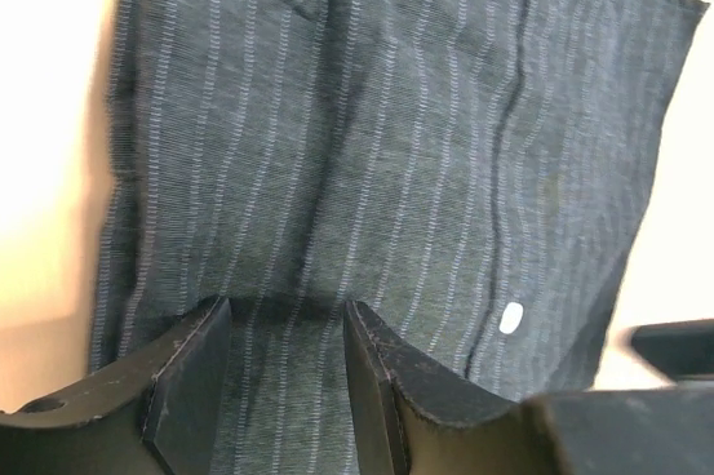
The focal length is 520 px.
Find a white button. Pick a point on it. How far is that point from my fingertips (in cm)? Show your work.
Where the fingertips would meet: at (281, 308), depth ~ 14.9 cm
White button: at (514, 311), depth ~ 21.7 cm
Forward = object depth - fingertip depth = 21.7 - 14.9 = 6.8 cm
Right of the fingertips ~ 9.5 cm
Down from the fingertips ~ 0.9 cm
Straight-line distance = sqrt(forward**2 + right**2 + down**2) = sqrt(6.8**2 + 9.5**2 + 0.9**2) = 11.7 cm
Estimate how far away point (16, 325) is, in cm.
12.5
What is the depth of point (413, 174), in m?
0.16
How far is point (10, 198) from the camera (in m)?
0.12
